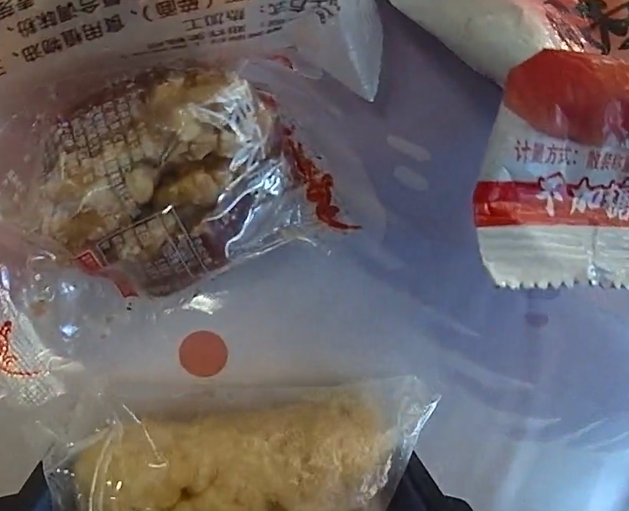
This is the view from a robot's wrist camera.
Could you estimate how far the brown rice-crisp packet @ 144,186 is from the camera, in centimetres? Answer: 7.1 centimetres
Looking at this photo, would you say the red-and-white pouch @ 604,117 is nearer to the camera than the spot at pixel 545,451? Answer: yes
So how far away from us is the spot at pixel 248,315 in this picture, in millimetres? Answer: 106 millimetres
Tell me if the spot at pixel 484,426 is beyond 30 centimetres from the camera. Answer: no
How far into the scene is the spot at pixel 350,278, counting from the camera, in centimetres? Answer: 11.1 centimetres
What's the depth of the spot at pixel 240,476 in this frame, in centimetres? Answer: 8.8 centimetres
